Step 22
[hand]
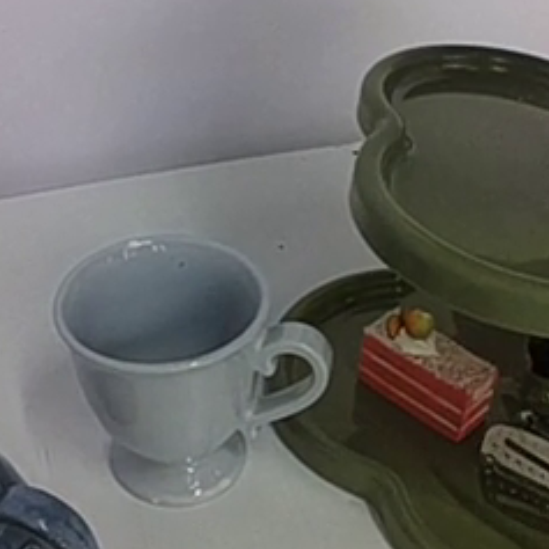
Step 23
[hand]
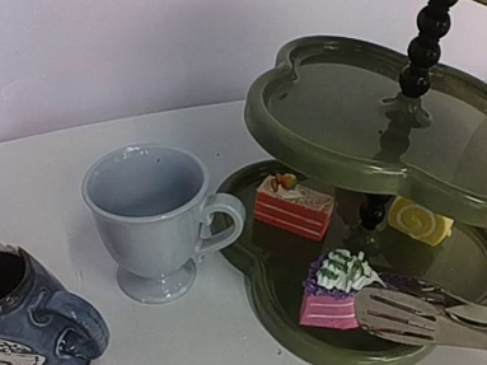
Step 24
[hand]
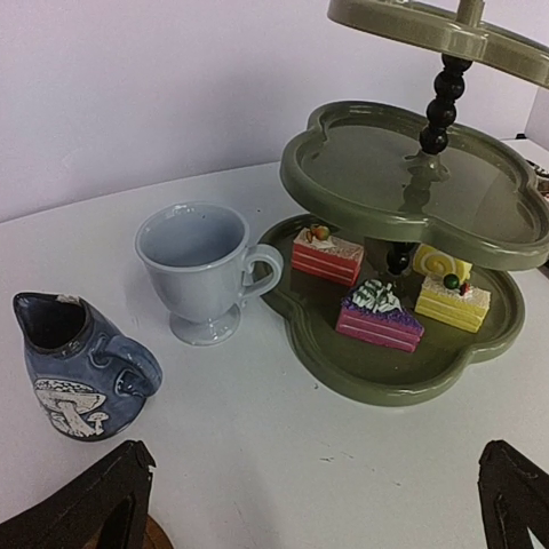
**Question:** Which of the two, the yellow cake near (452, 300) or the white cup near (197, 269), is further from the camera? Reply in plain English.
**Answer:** When the yellow cake near (452, 300) and the white cup near (197, 269) are compared by camera distance, the farther is the yellow cake.

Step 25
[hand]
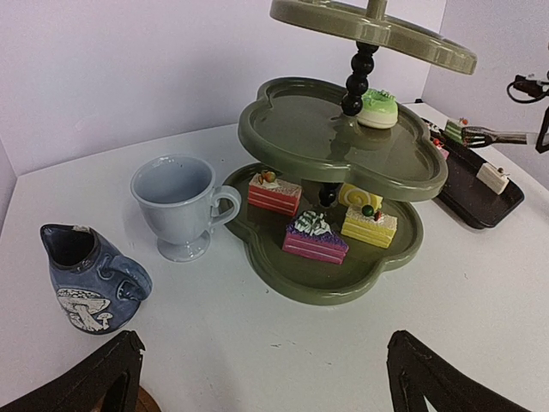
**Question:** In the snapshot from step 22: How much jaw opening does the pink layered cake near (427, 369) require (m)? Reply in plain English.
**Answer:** The real-world width of the pink layered cake near (427, 369) is close to 0.041 meters.

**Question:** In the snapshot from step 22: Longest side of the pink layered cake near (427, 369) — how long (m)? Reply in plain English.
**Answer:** From one end to the other, the pink layered cake near (427, 369) is roughly 0.069 meters.

